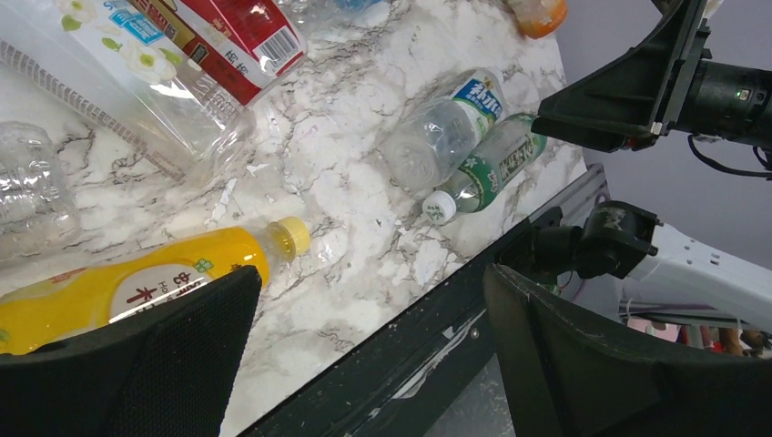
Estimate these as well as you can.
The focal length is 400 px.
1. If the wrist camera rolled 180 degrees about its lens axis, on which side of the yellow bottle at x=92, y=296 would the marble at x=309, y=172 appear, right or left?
left
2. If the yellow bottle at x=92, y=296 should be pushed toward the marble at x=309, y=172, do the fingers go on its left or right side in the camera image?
left
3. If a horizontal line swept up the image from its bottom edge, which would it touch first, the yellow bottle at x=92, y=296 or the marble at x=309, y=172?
the yellow bottle
